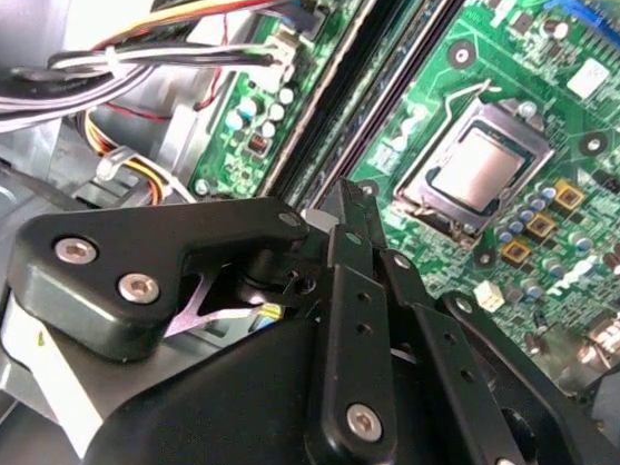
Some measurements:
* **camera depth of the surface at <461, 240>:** 0.23 metres
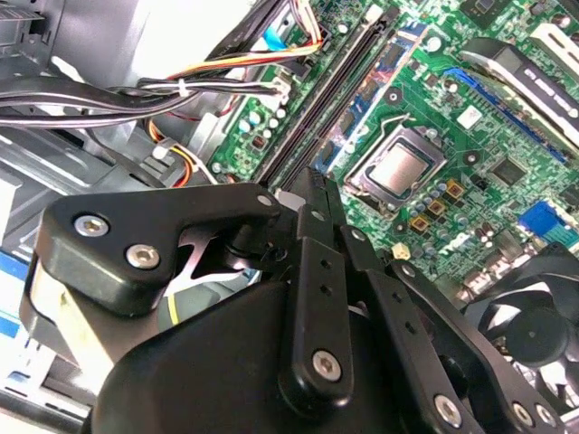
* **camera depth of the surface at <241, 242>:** 0.11 metres
